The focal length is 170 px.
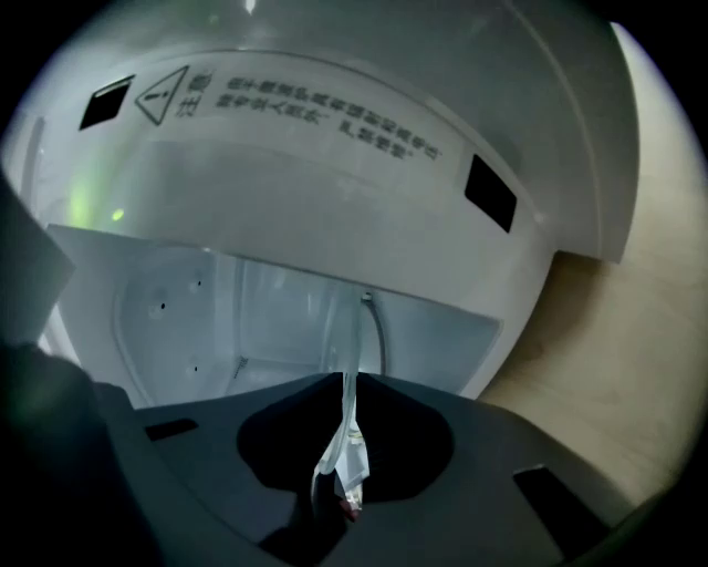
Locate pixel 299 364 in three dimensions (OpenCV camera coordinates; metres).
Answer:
(-0.108, 0.154, 0.324)

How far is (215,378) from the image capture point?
20.9 cm

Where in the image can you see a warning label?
(322,112)

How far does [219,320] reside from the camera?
0.707 ft

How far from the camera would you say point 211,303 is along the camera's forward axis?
0.20 m

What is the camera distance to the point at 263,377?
0.29 meters

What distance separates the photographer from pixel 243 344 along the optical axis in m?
0.28

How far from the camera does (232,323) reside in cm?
24.3

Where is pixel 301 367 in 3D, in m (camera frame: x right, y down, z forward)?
(-0.103, 0.159, 0.323)

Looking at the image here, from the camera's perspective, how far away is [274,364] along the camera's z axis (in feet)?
1.01

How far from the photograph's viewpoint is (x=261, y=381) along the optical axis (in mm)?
280
